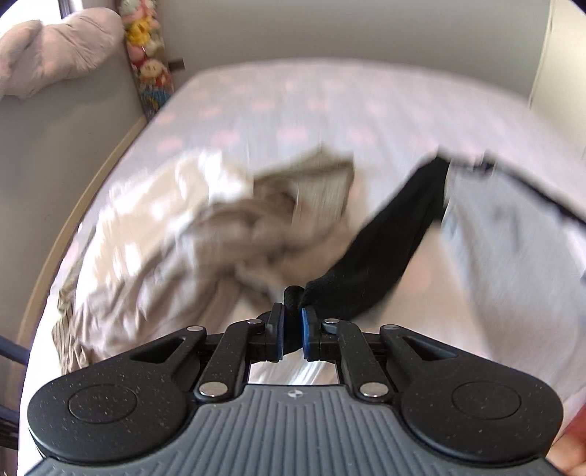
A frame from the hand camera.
The image puts the spot at column 174, row 203 at a depth of 37.0 cm.
The camera sees the spot at column 479, row 241 at a depth of 38.6 cm.
From where the picture was taken, the spot at column 168, row 146 is about 59.4 cm away.
